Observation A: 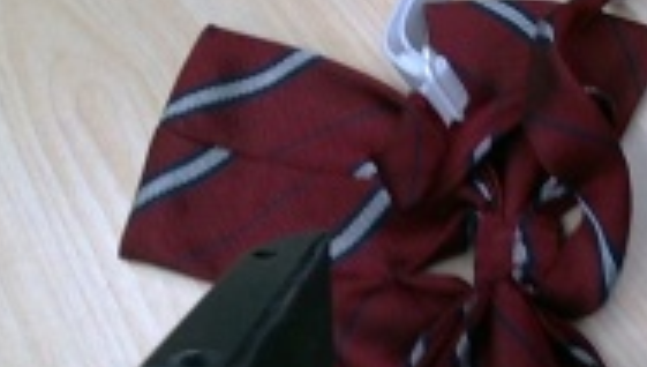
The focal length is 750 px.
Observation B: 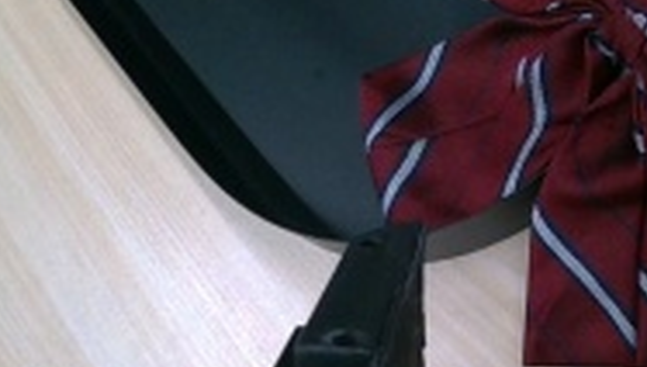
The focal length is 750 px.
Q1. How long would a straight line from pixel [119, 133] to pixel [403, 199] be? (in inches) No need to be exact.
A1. Roughly 5 in.

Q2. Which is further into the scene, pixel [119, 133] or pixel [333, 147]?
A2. Pixel [119, 133].

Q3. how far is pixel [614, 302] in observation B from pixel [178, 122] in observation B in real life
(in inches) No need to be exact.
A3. Roughly 6 in.

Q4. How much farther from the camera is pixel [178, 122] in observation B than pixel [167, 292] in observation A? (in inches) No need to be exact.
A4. 3 in.

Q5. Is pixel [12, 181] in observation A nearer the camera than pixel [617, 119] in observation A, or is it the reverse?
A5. Pixel [617, 119] in observation A.

